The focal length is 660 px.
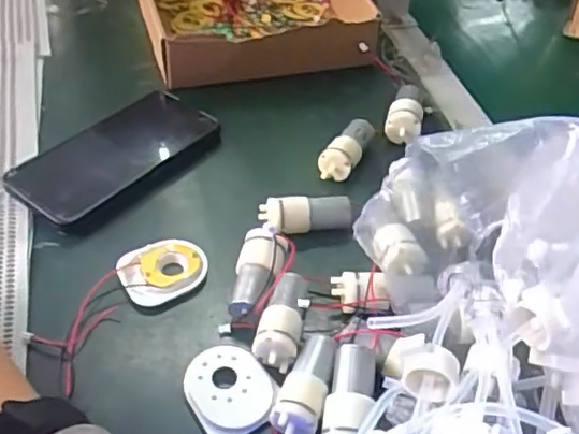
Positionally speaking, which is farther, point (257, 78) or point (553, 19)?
point (553, 19)

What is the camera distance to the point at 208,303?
0.43 m

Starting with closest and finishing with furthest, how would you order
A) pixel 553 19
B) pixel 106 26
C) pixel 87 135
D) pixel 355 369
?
pixel 355 369 → pixel 87 135 → pixel 106 26 → pixel 553 19

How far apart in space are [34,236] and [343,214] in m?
0.22

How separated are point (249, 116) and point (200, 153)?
6.4 centimetres

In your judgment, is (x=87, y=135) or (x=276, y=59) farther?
(x=276, y=59)

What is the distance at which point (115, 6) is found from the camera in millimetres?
711

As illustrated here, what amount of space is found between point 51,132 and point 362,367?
32.4 cm

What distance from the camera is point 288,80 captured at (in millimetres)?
626

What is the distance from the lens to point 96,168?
500 millimetres

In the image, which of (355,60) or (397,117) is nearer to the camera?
(397,117)

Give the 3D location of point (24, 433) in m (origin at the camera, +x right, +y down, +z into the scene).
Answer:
(-0.100, 0.082, 0.248)

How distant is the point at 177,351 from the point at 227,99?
10.23 inches

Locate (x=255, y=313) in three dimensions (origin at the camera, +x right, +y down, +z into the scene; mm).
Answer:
(-22, 61, 415)

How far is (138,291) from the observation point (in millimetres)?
434

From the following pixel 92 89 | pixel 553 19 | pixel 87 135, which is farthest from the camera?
pixel 553 19

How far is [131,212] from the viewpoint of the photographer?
0.49 m

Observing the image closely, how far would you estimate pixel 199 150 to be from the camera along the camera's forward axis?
543mm

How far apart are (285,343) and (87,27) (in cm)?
43.9

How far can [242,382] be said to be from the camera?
1.260 ft

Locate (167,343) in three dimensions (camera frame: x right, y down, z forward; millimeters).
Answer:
(-79, 81, 422)

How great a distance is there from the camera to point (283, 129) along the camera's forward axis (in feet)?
1.87

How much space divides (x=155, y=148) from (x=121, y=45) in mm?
178
